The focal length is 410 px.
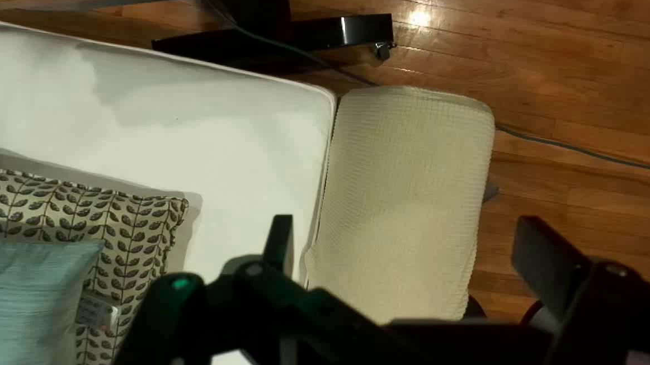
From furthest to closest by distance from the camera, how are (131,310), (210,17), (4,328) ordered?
(210,17) > (131,310) > (4,328)

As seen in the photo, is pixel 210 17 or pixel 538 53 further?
pixel 538 53

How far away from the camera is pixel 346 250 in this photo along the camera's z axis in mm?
684

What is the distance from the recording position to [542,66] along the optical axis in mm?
1064

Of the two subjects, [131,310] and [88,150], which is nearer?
[131,310]

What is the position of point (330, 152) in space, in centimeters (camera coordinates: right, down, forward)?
(1.0, -5.5, 77.0)

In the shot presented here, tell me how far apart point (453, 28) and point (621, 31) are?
43.7 cm

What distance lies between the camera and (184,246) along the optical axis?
76.1cm

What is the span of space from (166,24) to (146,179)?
12.04 inches

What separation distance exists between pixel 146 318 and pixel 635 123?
4.408ft

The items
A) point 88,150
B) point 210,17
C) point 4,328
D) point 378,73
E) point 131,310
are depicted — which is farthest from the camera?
point 378,73

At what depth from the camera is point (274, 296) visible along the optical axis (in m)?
0.10

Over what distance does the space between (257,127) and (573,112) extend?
854mm

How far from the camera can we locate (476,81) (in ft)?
3.49

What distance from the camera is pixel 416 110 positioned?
585mm

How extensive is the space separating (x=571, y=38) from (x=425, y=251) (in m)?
0.81

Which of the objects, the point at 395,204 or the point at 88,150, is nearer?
the point at 395,204

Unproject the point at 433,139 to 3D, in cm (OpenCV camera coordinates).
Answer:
(15.3, -6.1, 58.3)

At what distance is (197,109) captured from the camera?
0.73 meters

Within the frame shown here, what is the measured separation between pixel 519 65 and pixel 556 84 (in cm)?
11.4

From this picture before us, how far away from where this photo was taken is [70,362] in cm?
57.6

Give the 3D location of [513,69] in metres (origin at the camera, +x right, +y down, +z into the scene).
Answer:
(0.484, -0.291, 1.063)

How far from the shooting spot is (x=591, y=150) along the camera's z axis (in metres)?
1.11
